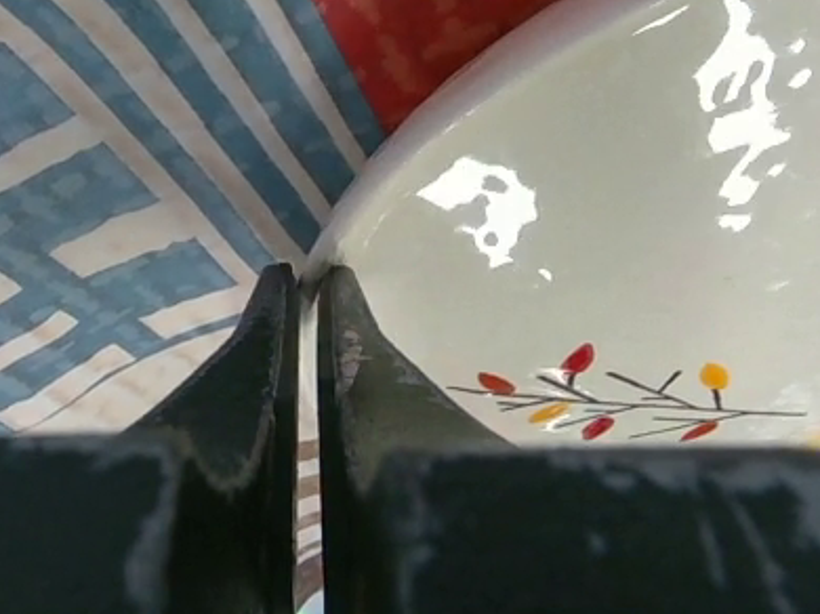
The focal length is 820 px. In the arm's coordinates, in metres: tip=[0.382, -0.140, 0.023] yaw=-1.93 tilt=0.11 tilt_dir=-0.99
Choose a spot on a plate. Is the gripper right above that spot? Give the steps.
Plate: at (686, 213)
Where the gripper would land: (317, 238)
Gap right in the picture: about 0.070 m
Gap up in the picture: about 0.007 m
Picture right, in the arm's axes = (cos(yaw), sin(yaw)) = (cos(-1.93), sin(-1.93)) = (-0.352, -0.936)
Picture up, in the arm's axes = (-sin(yaw), cos(yaw)) = (0.936, -0.352)
Move = gap right * picture right + gap up * picture up = 0.070 * (-0.352, -0.936) + 0.007 * (0.936, -0.352) = (-0.018, -0.068) m
New position = tip + move = (0.382, -0.140) + (-0.018, -0.068) = (0.364, -0.208) m
Length of the move = sqrt((-0.018)^2 + (-0.068)^2) = 0.070 m
Lined up (within 0.02 m)? 0.070 >= 0.02, so no
